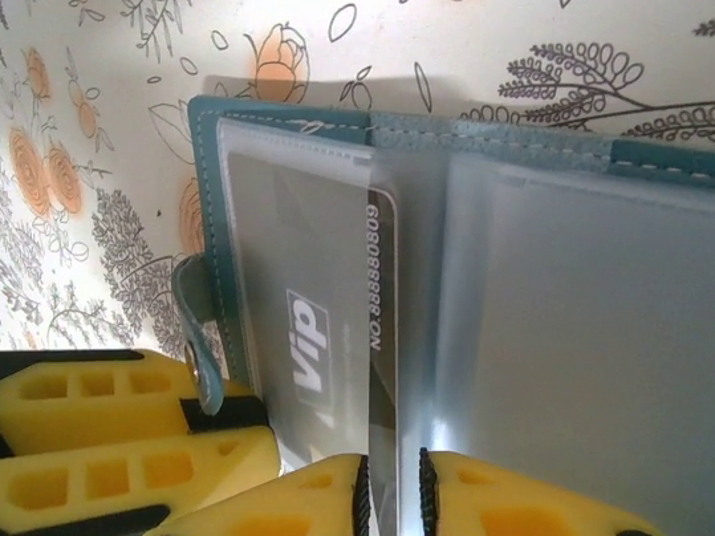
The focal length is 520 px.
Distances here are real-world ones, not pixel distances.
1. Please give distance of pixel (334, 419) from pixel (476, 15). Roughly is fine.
8 centimeters
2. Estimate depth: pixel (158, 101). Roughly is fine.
15 centimeters
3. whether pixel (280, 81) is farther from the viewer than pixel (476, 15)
yes
